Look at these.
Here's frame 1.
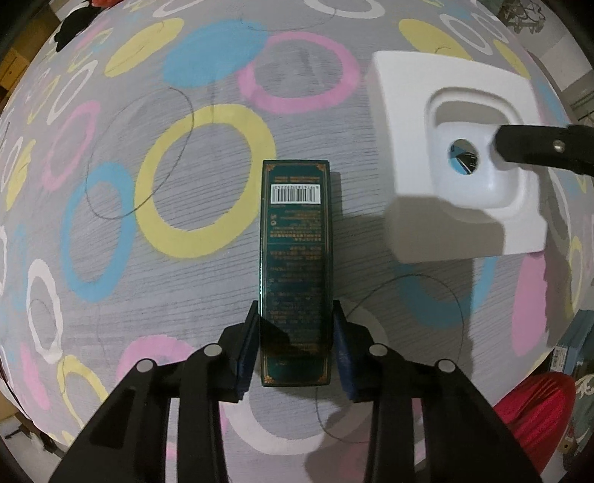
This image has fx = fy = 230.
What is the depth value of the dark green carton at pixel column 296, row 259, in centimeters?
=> 10.9 centimeters
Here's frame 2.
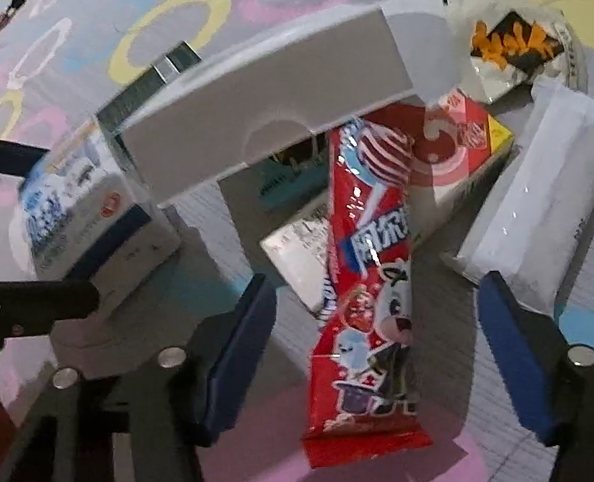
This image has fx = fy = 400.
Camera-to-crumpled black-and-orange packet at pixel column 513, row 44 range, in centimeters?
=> 15.0 centimeters
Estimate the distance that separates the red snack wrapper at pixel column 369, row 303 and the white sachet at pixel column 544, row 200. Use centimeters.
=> 7.8 centimeters
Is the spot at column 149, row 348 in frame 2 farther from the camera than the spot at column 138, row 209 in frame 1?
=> yes
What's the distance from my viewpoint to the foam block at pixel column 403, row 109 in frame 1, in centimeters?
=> 7.5 centimeters
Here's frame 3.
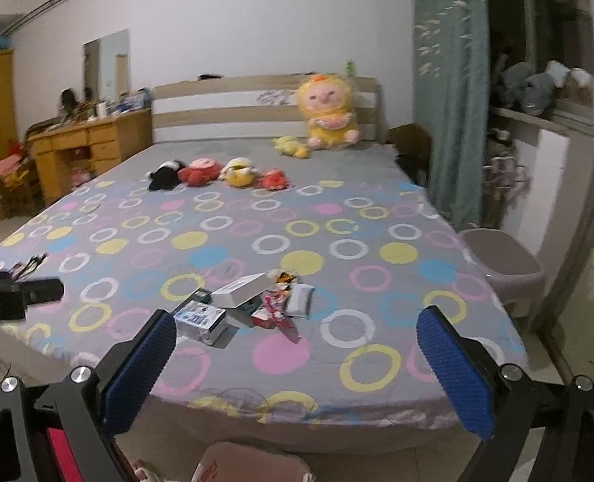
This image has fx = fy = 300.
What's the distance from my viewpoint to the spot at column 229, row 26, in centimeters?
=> 183.9 centimeters
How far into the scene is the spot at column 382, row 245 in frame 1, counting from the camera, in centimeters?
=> 13.1 centimeters
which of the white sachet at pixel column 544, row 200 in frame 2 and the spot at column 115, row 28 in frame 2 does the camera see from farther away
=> the spot at column 115, row 28 in frame 2
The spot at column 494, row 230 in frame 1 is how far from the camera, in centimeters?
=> 7.7 centimeters
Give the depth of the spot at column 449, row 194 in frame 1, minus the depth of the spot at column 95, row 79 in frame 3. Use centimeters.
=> -195.3 centimeters
